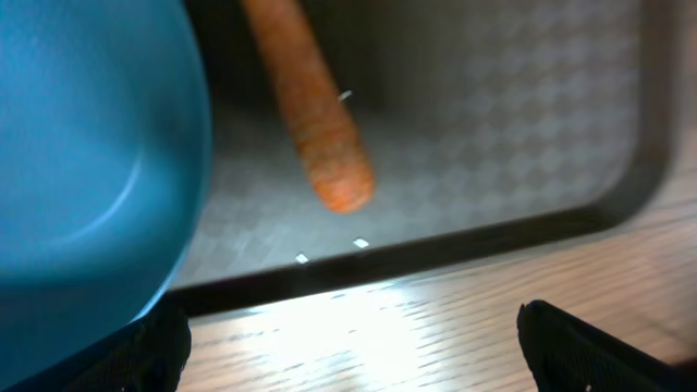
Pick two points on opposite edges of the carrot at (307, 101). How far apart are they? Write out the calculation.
Real size ≈ 2.6 cm
Edge pixels: (281, 112), (337, 89)
Size in the image = sqrt((337 - 281)^2 + (112 - 89)^2) = 61 px
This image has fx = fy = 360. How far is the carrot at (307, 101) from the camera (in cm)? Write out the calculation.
Distance = focal length * real size / size in the image = 360 * 2.6 / 61 = 15.3 cm
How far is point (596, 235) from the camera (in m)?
0.19
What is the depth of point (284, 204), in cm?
17.5
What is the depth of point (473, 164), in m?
0.18
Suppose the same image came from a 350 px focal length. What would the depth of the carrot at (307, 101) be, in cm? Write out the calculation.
Distance = focal length * real size / size in the image = 350 * 2.6 / 61 = 14.9 cm
